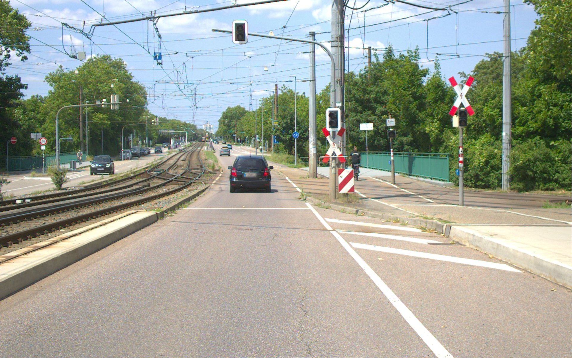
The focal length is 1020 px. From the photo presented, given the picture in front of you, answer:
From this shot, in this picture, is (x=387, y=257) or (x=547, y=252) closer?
(x=547, y=252)

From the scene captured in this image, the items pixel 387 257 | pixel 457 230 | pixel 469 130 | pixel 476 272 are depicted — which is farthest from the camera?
pixel 469 130

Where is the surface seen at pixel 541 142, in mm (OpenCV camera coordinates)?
(10367, -1313, 41180)

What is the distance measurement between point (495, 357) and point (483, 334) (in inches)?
38.9

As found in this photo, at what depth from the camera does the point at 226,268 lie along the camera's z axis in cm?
1441

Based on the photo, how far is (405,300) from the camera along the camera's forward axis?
1122 centimetres

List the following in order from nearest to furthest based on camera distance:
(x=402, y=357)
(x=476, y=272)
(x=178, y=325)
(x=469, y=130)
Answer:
(x=402, y=357), (x=178, y=325), (x=476, y=272), (x=469, y=130)

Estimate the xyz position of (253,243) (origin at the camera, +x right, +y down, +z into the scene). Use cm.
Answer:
(-57, 125, 1874)

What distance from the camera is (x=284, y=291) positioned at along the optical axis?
12.1 m

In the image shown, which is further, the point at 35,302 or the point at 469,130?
the point at 469,130

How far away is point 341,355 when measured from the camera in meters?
8.06

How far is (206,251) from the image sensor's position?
1721cm

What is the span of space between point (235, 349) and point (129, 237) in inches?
465

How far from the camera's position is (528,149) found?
41849 mm

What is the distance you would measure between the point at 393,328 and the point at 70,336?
293cm

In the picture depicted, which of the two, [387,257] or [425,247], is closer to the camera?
[387,257]

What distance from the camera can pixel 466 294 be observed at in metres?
11.8

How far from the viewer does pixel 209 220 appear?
85.4 feet

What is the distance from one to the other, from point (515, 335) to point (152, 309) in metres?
3.65

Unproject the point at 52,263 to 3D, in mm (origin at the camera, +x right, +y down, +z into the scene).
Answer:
(-3023, 1141, 13324)

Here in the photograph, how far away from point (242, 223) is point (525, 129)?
840 inches

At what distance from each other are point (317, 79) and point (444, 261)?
4499 cm

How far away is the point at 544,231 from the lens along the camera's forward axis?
1813 centimetres
